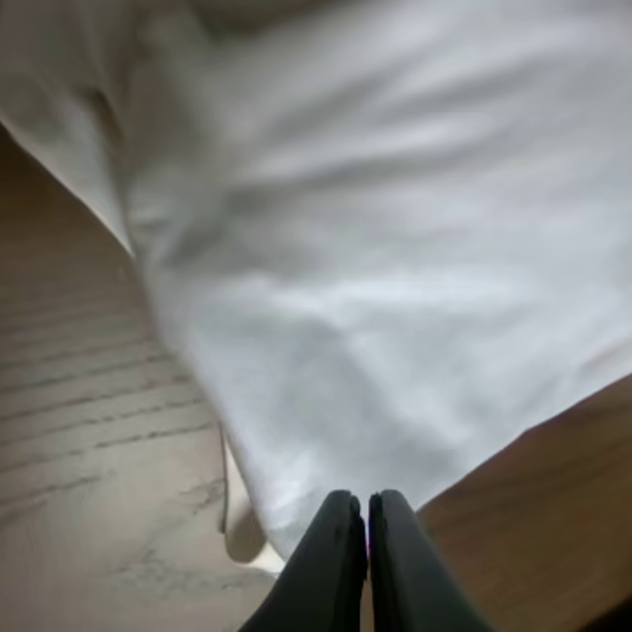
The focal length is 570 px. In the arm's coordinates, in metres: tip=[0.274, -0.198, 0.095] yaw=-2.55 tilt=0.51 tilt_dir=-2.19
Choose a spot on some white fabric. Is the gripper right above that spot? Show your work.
White fabric: at (390, 176)
Where the gripper would land: (240, 373)
Gap right in the picture: about 0.049 m
Gap up in the picture: about 0.051 m
Picture right, in the arm's axes = (cos(yaw), sin(yaw)) = (cos(-2.55), sin(-2.55)) = (-0.830, -0.558)
Picture up, in the arm's axes = (-sin(yaw), cos(yaw)) = (0.558, -0.830)
Move = gap right * picture right + gap up * picture up = 0.049 * (-0.830, -0.558) + 0.051 * (0.558, -0.830) = (-0.012, -0.070) m
New position = tip + move = (0.274, -0.198) + (-0.012, -0.070) = (0.262, -0.268) m
Distance to move = sqrt((-0.012)^2 + (-0.070)^2) = 0.071 m
Lined up (within 0.02 m)? 0.071 >= 0.02, so no
